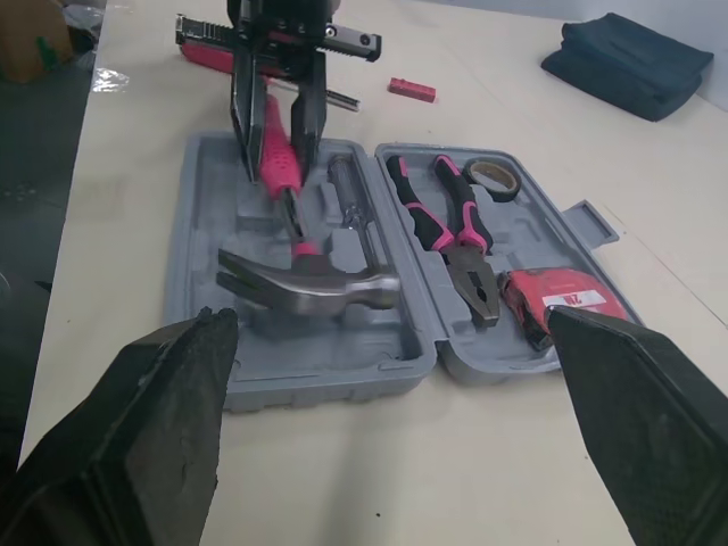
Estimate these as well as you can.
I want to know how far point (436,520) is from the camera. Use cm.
Its depth is about 17.4 cm.
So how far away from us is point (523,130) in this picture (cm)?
Point (523,130) sits about 45.1 cm away.
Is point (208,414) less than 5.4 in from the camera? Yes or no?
yes
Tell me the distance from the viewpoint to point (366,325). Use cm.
Around 21.9 cm.
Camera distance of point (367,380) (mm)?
Looks like 191 mm.
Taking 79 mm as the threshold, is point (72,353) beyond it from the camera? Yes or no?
yes
